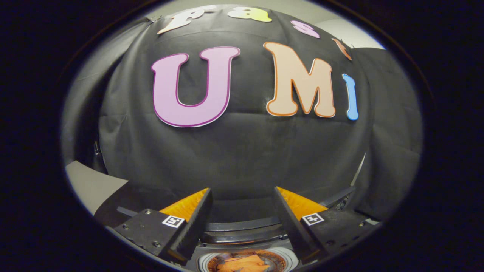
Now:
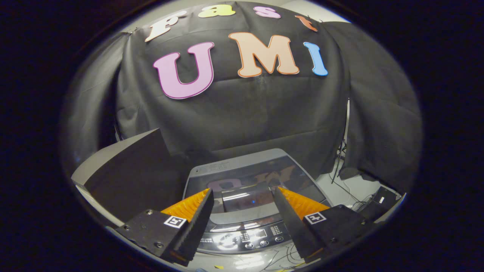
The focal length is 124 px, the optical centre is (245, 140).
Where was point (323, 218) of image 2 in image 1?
on the gripper
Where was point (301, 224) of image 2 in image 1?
on the gripper
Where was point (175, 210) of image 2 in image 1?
on the gripper
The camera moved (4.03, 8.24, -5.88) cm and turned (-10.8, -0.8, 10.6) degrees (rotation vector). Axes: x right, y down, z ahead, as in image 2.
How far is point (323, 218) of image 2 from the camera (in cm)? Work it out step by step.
In image 1: it moves with the camera, so can't triangulate
Estimated depth: about 5.8 cm
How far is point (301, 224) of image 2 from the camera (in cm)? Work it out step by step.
In image 1: it moves with the camera, so can't triangulate
Estimated depth: about 6.3 cm
